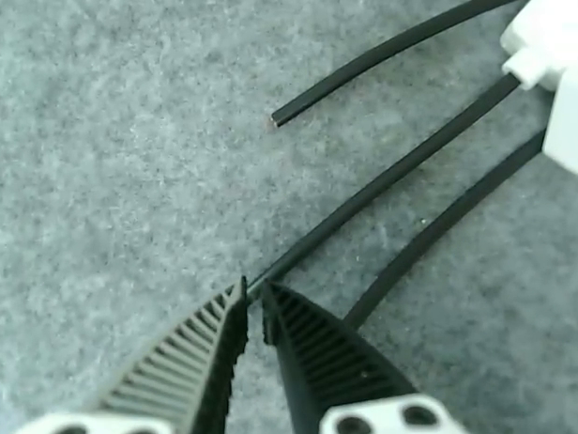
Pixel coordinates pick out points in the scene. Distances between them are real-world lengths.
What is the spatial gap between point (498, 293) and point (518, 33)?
8.1cm

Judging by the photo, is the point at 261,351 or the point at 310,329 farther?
the point at 261,351

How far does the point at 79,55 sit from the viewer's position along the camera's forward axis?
0.458 feet

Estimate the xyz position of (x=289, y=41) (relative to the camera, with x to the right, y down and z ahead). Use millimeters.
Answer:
(0, -57, 139)

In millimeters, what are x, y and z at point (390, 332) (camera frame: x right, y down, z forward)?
(33, 37, 139)

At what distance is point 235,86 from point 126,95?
0.036 meters

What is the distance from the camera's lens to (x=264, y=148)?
5.51 inches

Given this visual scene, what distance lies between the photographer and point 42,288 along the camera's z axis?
145mm

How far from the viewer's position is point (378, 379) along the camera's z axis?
0.086m

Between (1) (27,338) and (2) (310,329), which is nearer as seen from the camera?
(2) (310,329)

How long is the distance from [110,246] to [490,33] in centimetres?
14.3

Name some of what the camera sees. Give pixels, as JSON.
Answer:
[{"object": "black cable", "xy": [386, 180]}]

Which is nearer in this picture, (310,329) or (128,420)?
(128,420)

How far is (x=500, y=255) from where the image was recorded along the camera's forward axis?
13.7 cm

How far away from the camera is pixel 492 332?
138 millimetres

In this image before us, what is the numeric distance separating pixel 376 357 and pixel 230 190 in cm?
7.3

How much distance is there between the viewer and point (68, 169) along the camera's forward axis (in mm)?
142

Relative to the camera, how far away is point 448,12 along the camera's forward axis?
13.2 centimetres
